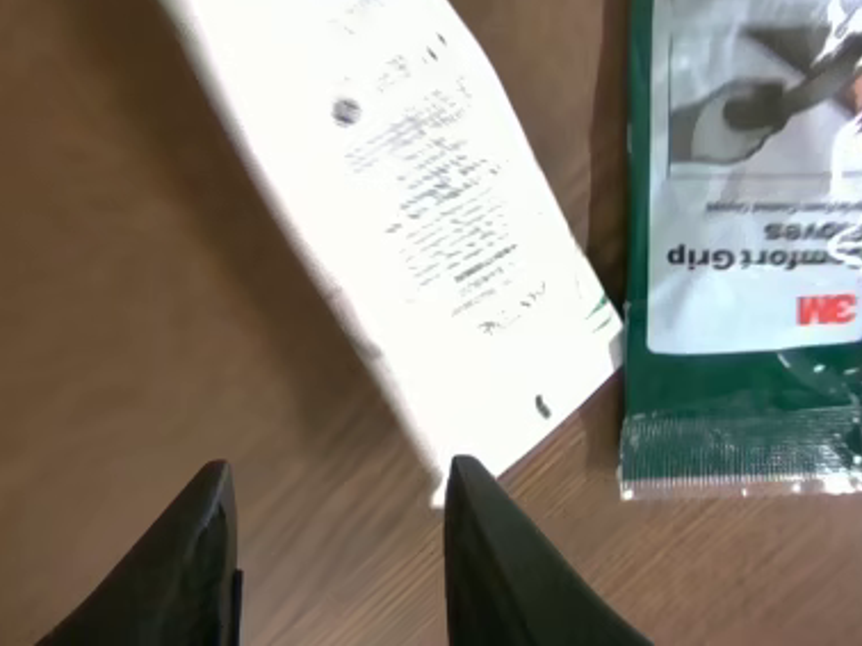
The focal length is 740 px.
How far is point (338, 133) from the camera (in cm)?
17.9
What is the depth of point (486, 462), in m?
0.197
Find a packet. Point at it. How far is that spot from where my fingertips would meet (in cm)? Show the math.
Where the fingertips would meet: pixel (339, 500), depth: about 9.5 cm
Packet: pixel (361, 106), depth: about 17.7 cm
Forward = object depth - fingertip depth = 17.7 - 9.5 = 8.2 cm
Right of the fingertips: about 0.4 cm
Down from the fingertips: about -6.5 cm
Distance = sqrt(forward^2 + right^2 + down^2) = sqrt(8.2^2 + 0.4^2 + (-6.5)^2) = 10.5 cm
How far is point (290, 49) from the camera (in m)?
0.172
